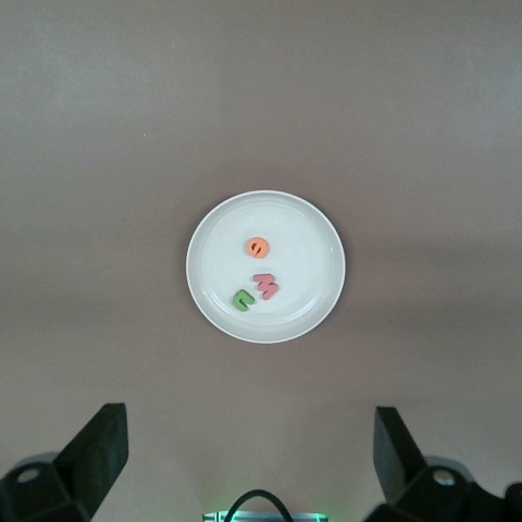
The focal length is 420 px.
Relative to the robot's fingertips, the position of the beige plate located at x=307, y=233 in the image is higher.
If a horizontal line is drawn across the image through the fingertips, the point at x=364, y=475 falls below it.
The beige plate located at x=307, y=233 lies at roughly 20.9 inches from the camera.
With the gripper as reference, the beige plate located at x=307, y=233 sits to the right.
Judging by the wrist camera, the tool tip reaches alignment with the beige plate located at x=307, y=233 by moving up.
